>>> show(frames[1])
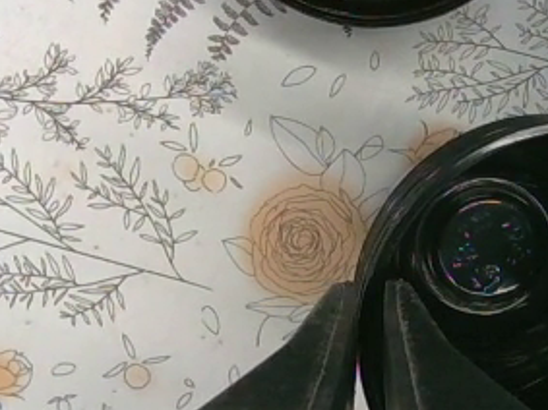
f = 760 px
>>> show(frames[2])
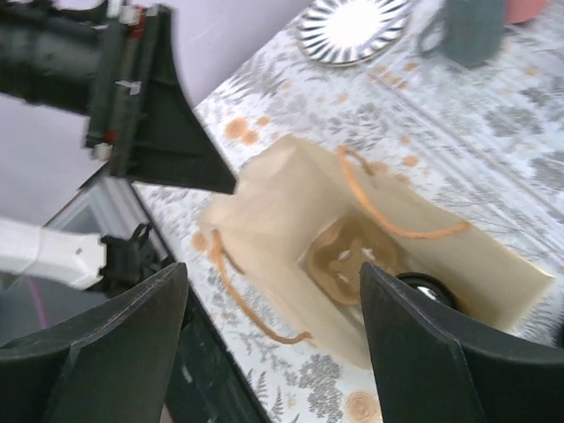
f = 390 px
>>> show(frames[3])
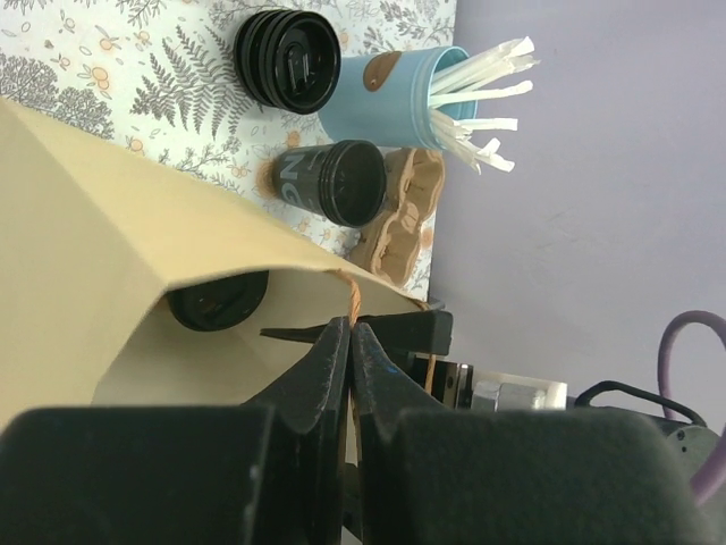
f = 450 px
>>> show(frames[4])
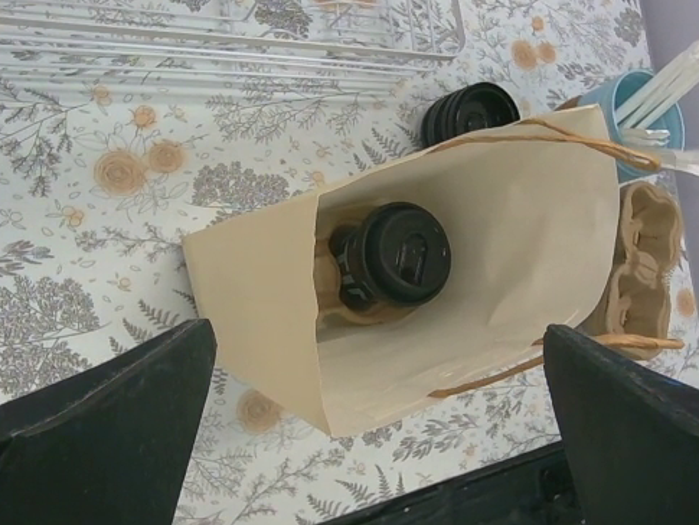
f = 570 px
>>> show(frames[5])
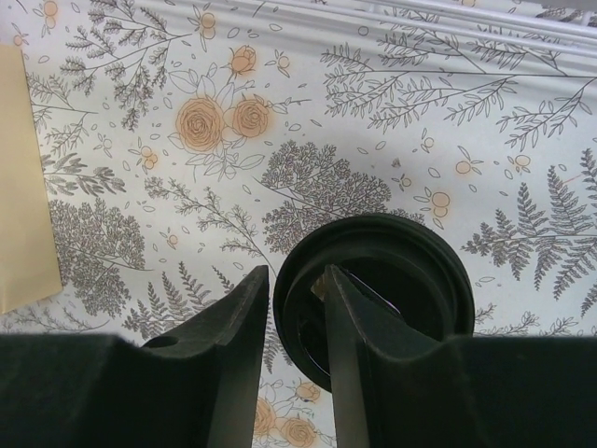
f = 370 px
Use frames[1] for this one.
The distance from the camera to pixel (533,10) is 251 mm.
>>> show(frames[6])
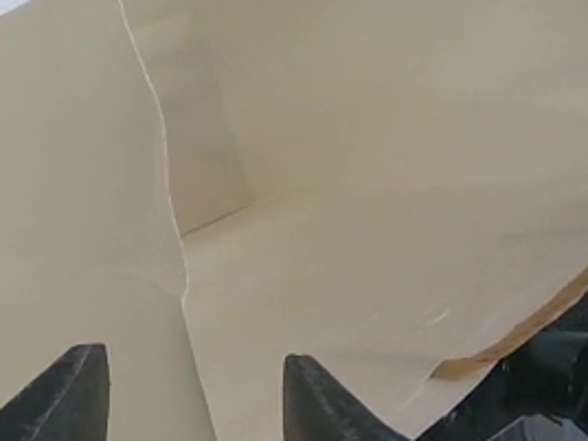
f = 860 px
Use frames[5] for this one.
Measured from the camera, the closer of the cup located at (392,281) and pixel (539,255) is the cup located at (392,281).
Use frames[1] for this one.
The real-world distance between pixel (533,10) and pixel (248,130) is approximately 106 mm.
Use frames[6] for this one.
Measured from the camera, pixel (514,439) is 643 mm away.
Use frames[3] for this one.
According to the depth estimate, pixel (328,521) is 71 mm from the camera.
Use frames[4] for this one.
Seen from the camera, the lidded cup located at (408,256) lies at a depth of 461 mm.
